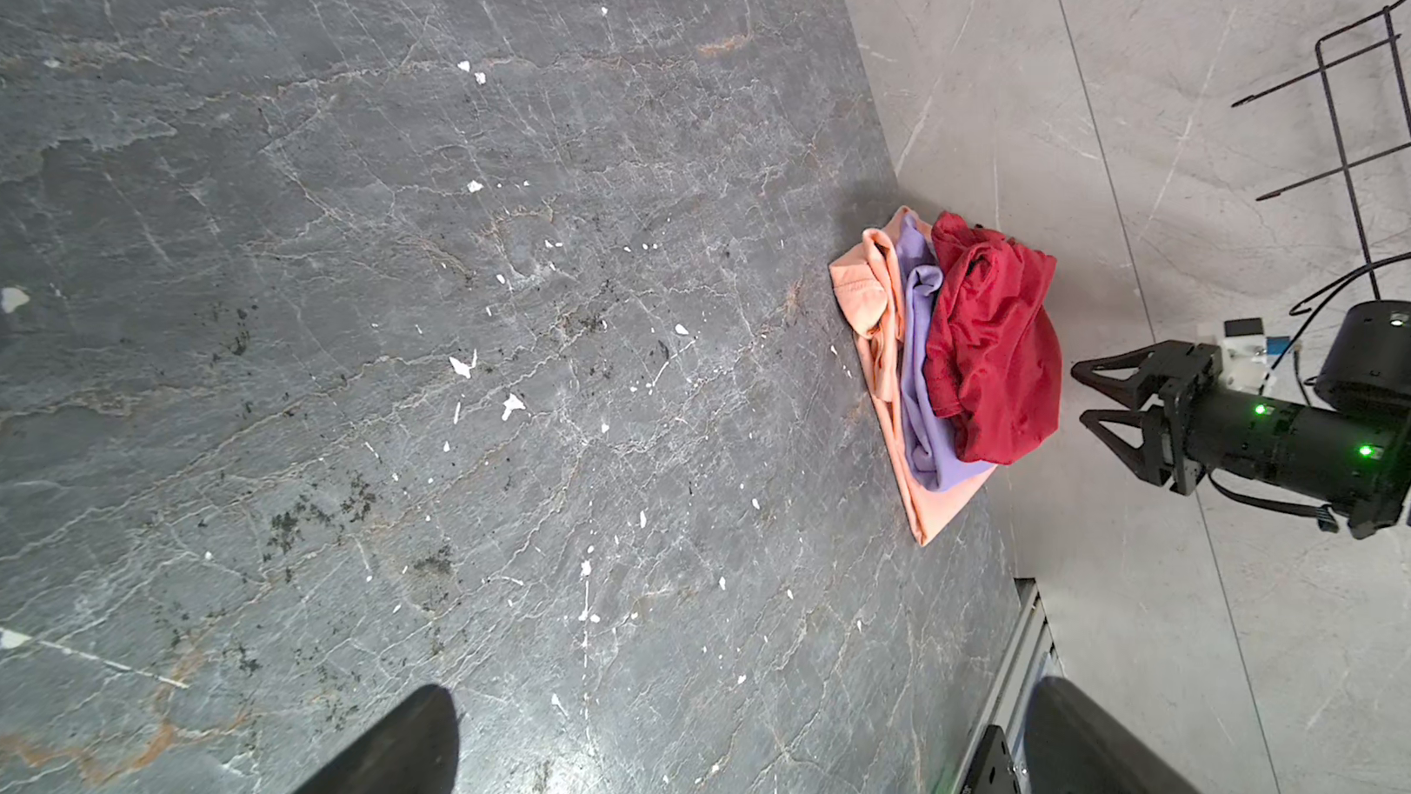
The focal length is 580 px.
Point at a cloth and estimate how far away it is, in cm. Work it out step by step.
Pixel: (991, 344)
Edge pixels: (987, 460), (1001, 234)
Span in the image = √((1001 - 987)² + (460 - 234)²) = 226 px
Actual span ≈ 17.5 cm
Distance from the camera = focal length · actual span / span in the image = 580 · 17.5 / 226 = 44.9 cm
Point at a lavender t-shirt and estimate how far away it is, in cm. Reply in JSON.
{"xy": [939, 468], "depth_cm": 46.7}
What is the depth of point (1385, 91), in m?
0.45
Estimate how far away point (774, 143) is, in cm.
44.7
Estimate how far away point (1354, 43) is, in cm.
45.0
